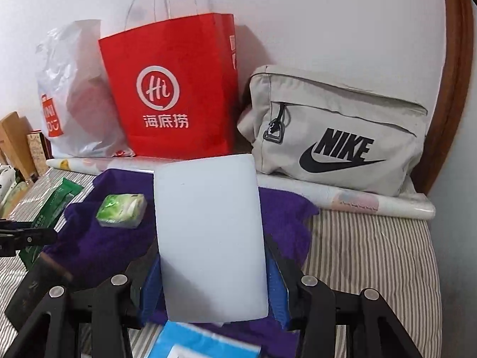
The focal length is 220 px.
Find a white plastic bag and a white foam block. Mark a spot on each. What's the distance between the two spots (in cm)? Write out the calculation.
White plastic bag: pixel (75, 101), depth: about 35.5 cm
White foam block: pixel (210, 239), depth: about 10.1 cm
Difference across the image: about 33.9 cm
Depth difference = 35.5 - 10.1 = 25.4 cm
Distance = sqrt(difference across the image^2 + depth difference^2) = sqrt(33.9^2 + 25.4^2) = 42.4 cm
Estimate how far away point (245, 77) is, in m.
0.401
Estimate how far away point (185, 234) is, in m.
0.102
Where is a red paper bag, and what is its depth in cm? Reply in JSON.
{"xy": [171, 90], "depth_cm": 34.0}
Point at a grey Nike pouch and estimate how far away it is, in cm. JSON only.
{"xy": [338, 133], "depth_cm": 27.9}
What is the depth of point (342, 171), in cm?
29.4
